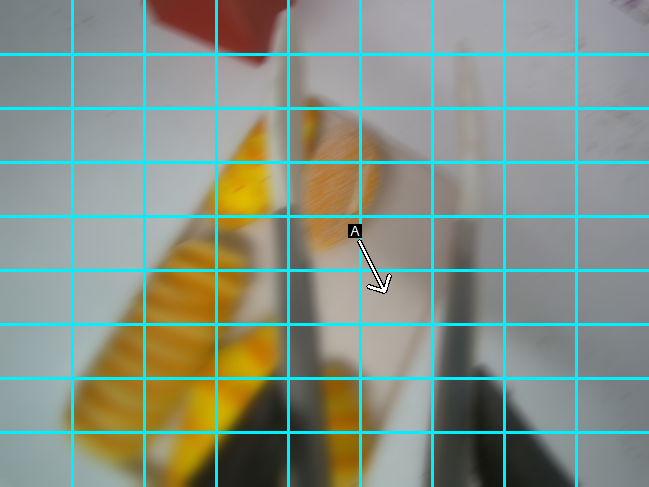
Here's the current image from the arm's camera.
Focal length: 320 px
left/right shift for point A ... 0.3 inches to the right
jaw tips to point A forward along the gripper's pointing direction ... 6.6 inches
